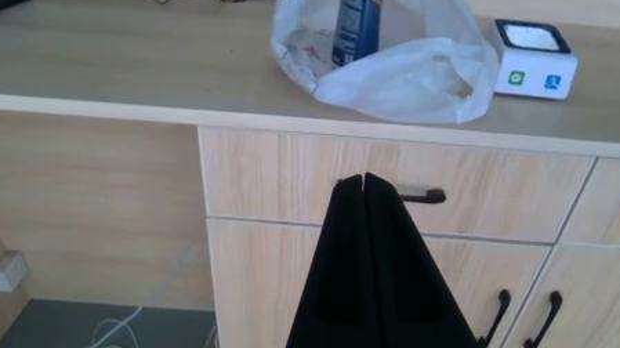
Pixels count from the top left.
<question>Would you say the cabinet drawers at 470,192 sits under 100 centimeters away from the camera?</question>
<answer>Yes</answer>
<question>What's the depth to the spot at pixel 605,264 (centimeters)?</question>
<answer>Somewhere near 57.4 centimeters.</answer>
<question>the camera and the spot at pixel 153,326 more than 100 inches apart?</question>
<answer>No</answer>
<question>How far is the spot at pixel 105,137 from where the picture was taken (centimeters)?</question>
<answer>Its depth is about 108.6 centimeters.</answer>
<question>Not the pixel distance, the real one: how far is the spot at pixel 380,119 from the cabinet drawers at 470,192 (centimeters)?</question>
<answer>Around 14.5 centimeters, point to point.</answer>
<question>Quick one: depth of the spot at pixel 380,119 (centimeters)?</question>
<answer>48.7 centimeters, roughly.</answer>
